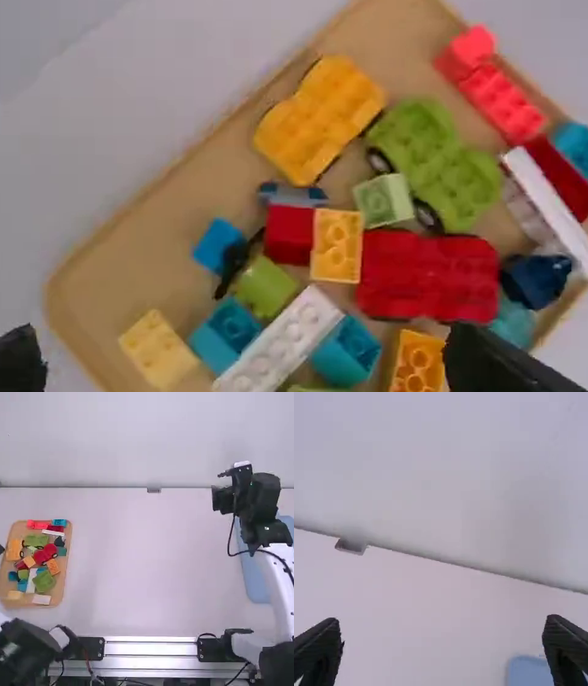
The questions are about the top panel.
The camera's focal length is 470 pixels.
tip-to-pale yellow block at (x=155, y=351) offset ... 58 mm to the left, then 168 mm down, then 160 mm forward
